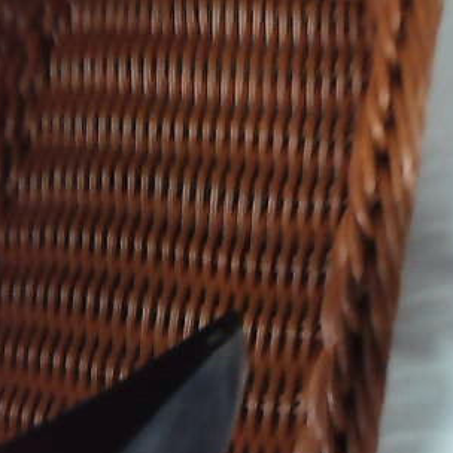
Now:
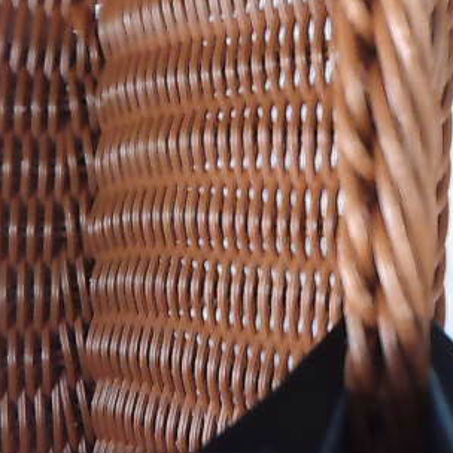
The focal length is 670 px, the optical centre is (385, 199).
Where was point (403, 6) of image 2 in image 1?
moved
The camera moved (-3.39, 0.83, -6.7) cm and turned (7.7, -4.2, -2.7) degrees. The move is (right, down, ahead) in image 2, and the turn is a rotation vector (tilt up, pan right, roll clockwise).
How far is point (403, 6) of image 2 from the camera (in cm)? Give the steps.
In image 1: it moved, so can't triangulate
Estimated depth ≈ 11.0 cm
